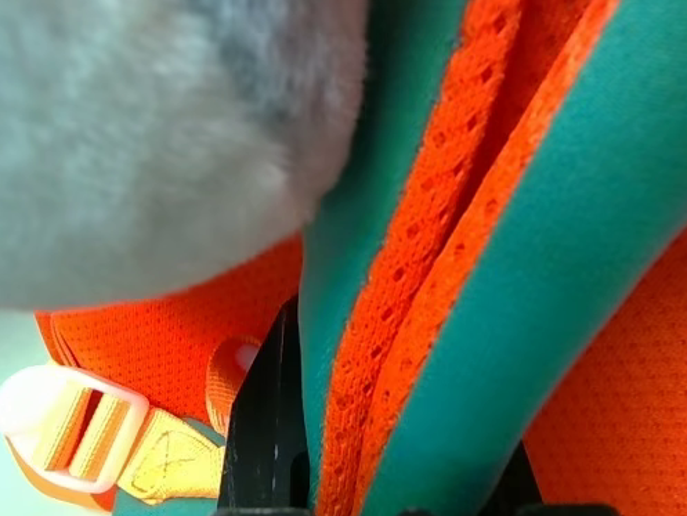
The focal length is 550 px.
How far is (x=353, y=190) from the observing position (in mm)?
68

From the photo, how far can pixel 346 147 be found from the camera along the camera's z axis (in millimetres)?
68

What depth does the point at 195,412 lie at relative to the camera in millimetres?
134

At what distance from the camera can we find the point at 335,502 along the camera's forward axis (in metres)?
0.07

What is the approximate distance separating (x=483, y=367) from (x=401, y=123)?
0.03 m

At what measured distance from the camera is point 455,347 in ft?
0.21

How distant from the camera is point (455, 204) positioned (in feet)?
0.21

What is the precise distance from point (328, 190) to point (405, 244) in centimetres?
1.4

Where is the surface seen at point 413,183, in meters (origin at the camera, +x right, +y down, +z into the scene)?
(0.008, -0.008, 0.062)

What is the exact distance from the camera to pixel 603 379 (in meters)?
0.10

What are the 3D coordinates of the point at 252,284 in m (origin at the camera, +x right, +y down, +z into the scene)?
(-0.021, 0.006, 0.122)

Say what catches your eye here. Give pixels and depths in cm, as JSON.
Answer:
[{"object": "teal-edged strap", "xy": [474, 291], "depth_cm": 6.0}]

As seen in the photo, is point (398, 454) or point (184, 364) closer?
point (398, 454)

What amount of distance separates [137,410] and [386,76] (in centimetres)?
10.8

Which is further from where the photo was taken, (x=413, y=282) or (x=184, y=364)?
(x=184, y=364)

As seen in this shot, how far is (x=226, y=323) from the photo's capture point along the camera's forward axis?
126 millimetres

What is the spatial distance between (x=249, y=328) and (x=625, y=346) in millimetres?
77

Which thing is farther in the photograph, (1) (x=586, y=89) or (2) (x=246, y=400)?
(2) (x=246, y=400)
